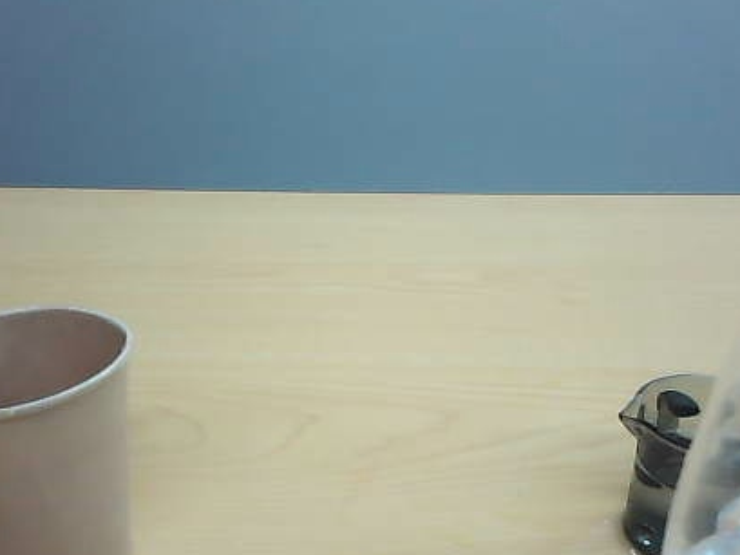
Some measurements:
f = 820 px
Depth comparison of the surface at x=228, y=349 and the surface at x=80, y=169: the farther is the surface at x=80, y=169.
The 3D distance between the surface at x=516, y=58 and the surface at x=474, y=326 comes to 29.2 cm.
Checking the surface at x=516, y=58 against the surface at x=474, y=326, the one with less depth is the surface at x=474, y=326.
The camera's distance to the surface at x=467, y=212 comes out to 71.1 cm.
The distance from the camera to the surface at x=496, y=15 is 69.2 cm.
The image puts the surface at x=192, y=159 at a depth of 74.6 cm.
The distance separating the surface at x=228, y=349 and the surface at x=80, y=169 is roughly 34.8 cm.
